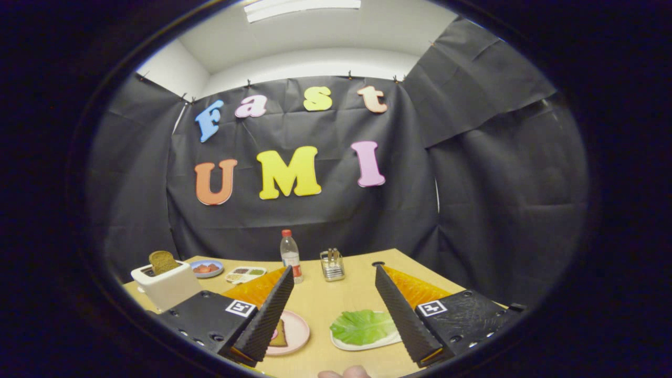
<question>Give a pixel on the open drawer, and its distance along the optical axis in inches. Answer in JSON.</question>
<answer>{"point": null, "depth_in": null}</answer>
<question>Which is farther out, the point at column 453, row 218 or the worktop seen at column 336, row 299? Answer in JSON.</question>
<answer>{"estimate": "point at column 453, row 218"}</answer>
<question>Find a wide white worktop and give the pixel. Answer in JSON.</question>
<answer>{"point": null}</answer>
